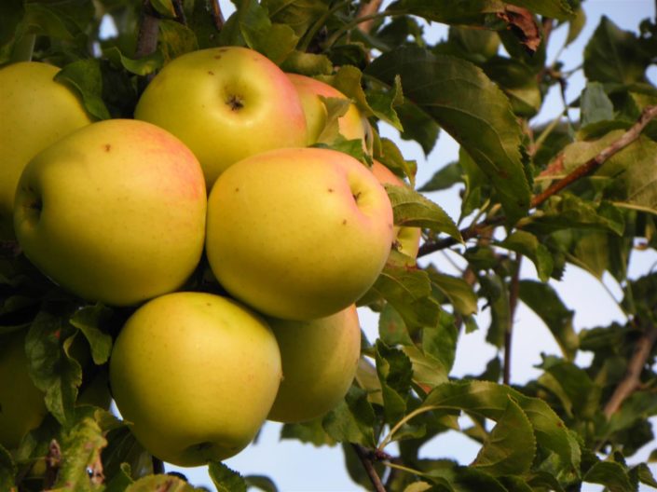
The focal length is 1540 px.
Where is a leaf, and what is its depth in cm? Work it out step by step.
Location: (464, 115)
Edges: (403, 47), (529, 195)
Apparent size = sqrt((529 - 403)^2 + (195 - 47)^2) = 194 px
Physical size ≈ 8.0 cm
Depth = focal length * physical size / apparent size = 1540 * 8.0 / 194 = 63.5 cm
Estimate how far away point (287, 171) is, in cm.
52.3
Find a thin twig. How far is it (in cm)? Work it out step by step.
Location: (511, 319)
Edges: (505, 384), (518, 254)
Apparent size = sqrt((518 - 505)^2 + (384 - 254)^2) = 131 px
Physical size ≈ 8.0 cm
Depth = focal length * physical size / apparent size = 1540 * 8.0 / 131 = 94.0 cm
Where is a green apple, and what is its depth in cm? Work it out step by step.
Location: (113, 212)
Edges: (14, 211), (204, 212)
Apparent size = sqrt((204 - 14)^2 + (212 - 211)^2) = 190 px
Physical size ≈ 6.4 cm
Depth = focal length * physical size / apparent size = 1540 * 6.4 / 190 = 51.9 cm
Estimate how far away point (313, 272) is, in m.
0.52
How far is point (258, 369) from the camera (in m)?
0.52
